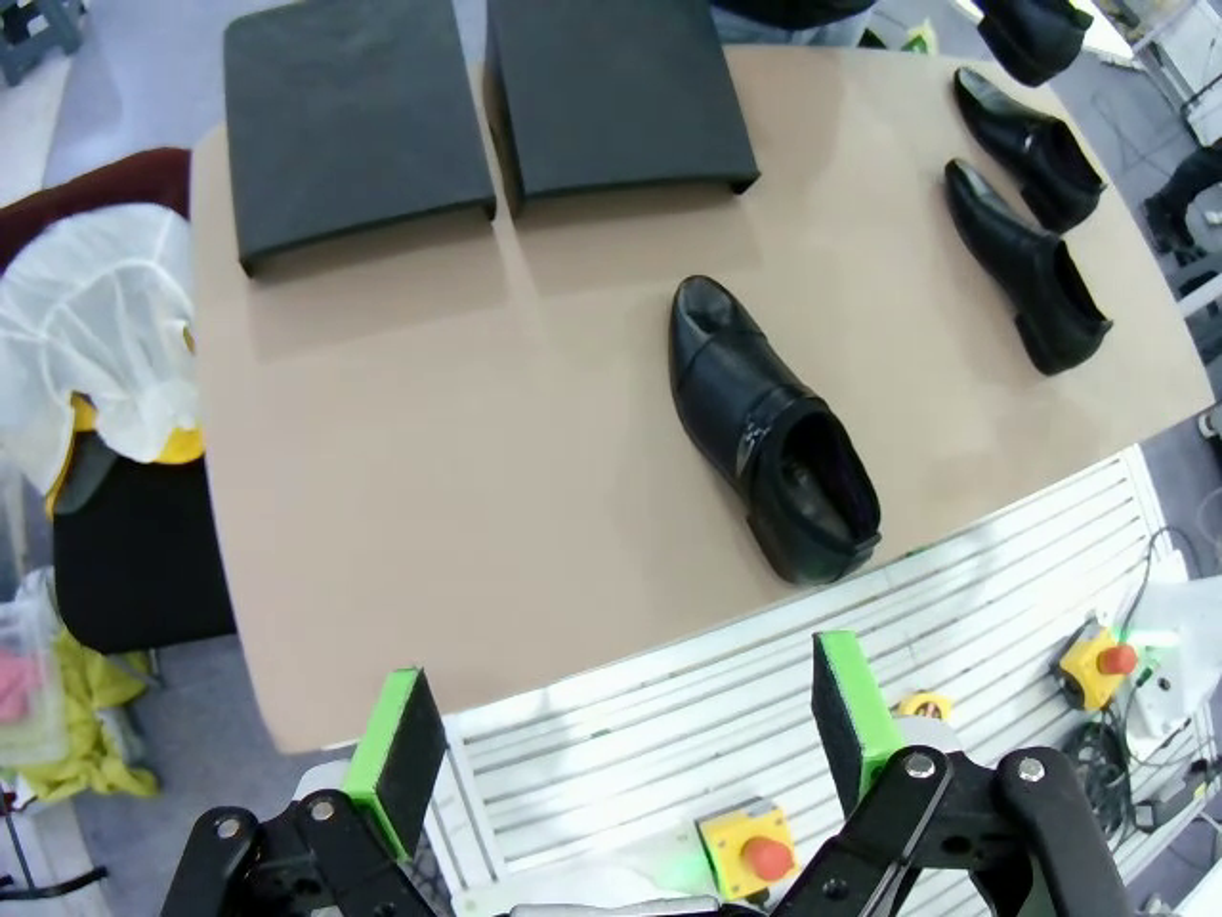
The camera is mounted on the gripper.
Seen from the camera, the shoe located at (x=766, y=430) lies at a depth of 49.0 centimeters.
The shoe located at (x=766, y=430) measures 9.4 centimeters across.
